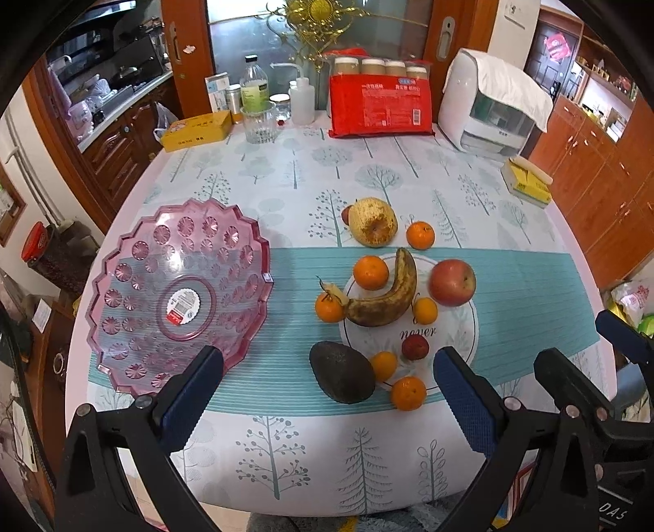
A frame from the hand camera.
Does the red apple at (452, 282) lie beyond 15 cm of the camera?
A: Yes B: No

A

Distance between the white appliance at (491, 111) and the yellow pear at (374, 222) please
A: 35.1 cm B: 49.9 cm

B

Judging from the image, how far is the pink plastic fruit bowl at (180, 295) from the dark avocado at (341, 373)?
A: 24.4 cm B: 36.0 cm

A

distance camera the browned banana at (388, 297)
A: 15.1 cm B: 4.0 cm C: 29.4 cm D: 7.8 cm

C

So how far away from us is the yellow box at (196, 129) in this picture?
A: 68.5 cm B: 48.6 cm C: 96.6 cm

B

